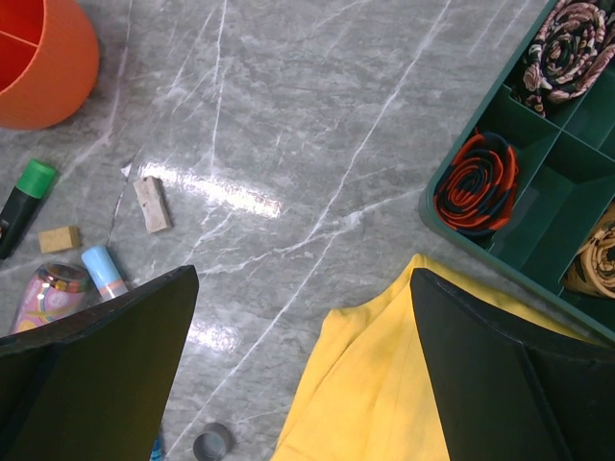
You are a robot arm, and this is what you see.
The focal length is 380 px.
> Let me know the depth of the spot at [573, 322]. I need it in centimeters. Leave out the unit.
33.5
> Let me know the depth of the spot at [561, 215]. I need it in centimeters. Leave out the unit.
33.6
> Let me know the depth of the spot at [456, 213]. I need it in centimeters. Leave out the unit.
31.4
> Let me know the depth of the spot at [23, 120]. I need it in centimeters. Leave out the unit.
32.5
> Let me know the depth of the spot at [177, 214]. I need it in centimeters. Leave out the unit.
37.4
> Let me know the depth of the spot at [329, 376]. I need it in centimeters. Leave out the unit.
33.9
